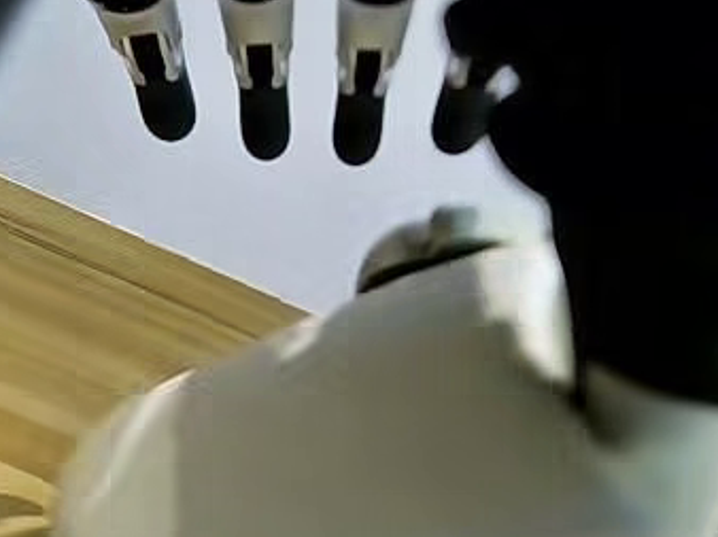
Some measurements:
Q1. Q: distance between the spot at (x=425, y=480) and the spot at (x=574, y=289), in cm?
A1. 2.3 cm

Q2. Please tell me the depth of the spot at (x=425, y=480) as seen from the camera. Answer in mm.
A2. 62 mm

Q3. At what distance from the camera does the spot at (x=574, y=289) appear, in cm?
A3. 5.5 cm

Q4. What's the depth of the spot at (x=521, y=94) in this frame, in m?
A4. 0.067 m

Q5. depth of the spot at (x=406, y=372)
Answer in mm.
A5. 67 mm

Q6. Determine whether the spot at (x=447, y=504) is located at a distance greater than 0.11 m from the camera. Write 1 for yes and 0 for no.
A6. 0

